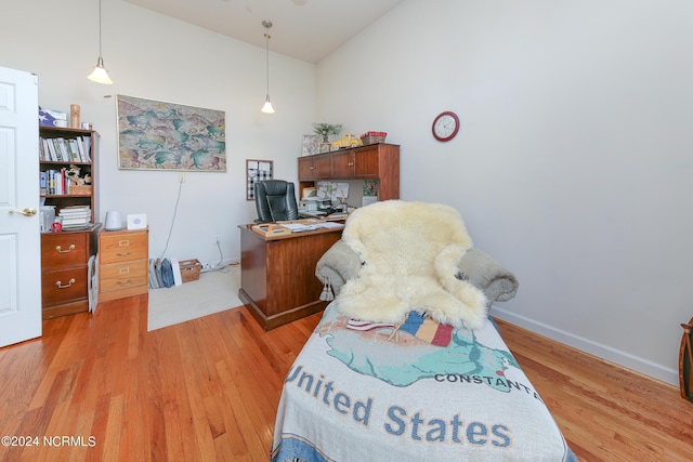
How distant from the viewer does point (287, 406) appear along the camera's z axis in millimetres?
891

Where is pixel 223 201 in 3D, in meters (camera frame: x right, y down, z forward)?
(-1.70, -0.40, 3.77)

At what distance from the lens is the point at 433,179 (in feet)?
8.91

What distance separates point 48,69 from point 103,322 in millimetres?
2494

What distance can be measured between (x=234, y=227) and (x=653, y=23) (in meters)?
4.26

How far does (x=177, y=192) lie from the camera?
3.40 metres

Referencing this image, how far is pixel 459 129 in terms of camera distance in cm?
247

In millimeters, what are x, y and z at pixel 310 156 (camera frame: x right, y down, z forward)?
(-533, -1097, 4004)

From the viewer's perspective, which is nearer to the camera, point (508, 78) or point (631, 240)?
point (631, 240)

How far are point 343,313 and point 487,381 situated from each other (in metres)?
0.66

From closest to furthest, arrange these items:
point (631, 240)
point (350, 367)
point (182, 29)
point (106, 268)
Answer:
point (350, 367) → point (631, 240) → point (106, 268) → point (182, 29)

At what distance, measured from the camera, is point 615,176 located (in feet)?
5.62

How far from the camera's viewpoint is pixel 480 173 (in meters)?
2.36

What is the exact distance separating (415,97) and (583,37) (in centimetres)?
134

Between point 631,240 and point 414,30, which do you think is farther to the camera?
point 414,30

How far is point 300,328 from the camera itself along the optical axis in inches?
87.8

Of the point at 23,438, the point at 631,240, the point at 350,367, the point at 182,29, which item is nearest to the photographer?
the point at 350,367

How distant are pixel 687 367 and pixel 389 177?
2.41 meters

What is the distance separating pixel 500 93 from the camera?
219 cm

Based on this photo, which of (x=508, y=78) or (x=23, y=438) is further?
(x=508, y=78)

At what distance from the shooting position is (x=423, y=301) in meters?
1.41

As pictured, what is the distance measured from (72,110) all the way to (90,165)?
1.67 feet

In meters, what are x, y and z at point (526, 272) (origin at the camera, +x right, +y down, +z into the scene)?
(1.43, 0.33, 2.17)
